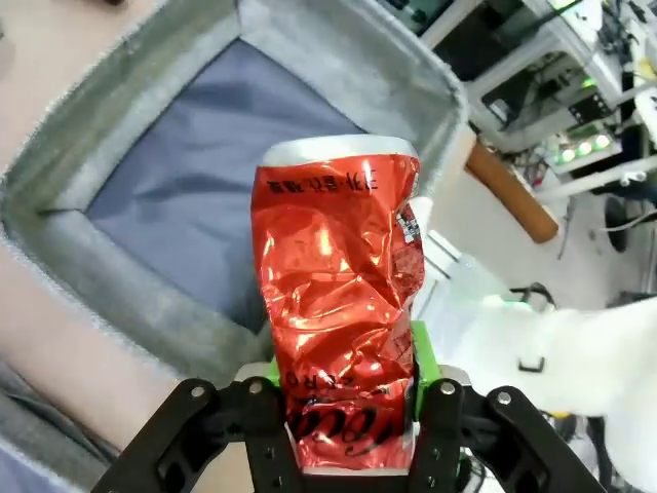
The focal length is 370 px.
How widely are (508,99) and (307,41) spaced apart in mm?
1614

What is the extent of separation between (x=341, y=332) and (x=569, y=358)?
321mm

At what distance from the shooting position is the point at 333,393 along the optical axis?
0.353 ft

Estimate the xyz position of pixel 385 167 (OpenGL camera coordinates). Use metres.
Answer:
(0.016, 0.024, -0.103)

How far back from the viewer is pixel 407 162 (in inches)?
4.22

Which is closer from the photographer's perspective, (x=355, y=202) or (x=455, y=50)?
(x=355, y=202)

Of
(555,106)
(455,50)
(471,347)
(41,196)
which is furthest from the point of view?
(555,106)

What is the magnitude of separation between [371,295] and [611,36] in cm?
182.1

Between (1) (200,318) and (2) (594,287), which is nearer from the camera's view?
(1) (200,318)

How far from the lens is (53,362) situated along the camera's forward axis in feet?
0.72

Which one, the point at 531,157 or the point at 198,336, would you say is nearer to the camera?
the point at 198,336

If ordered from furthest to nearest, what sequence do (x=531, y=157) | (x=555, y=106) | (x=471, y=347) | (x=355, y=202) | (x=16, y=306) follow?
(x=531, y=157)
(x=555, y=106)
(x=471, y=347)
(x=16, y=306)
(x=355, y=202)

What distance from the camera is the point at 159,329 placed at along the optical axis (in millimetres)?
228

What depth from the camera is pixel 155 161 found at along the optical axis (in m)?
0.26

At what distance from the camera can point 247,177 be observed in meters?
0.29

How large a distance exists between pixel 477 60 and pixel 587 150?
61.5 centimetres

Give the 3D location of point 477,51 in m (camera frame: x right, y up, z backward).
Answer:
(0.553, 0.740, -1.165)

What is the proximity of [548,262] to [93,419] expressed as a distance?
1933 mm

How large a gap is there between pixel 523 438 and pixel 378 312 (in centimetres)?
5.4

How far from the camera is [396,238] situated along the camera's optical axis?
106 mm

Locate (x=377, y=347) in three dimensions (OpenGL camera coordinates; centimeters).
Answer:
(1.4, -2.8, -10.6)

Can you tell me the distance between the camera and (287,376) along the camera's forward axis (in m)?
0.11

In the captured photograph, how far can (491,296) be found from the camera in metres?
0.49
